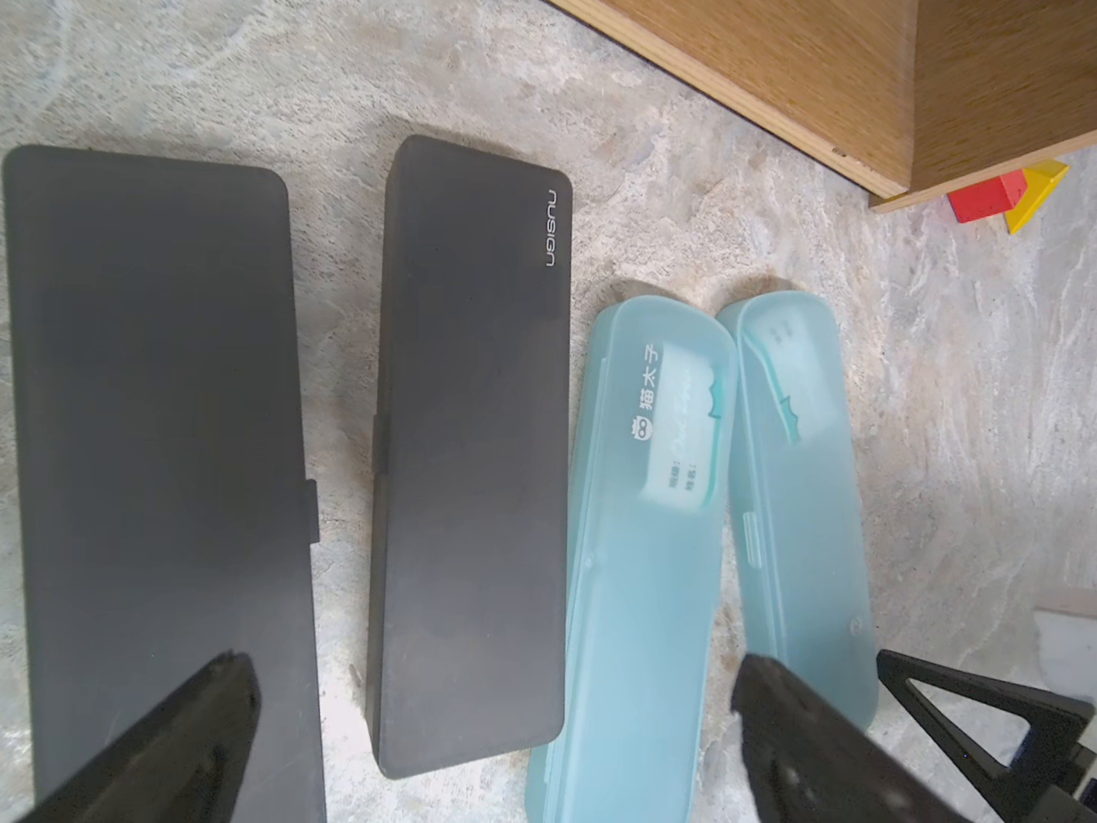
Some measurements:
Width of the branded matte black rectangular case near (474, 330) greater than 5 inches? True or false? False.
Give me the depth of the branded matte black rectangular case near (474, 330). About 7.1 inches.
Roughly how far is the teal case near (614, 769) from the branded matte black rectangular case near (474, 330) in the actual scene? About 6.7 inches.
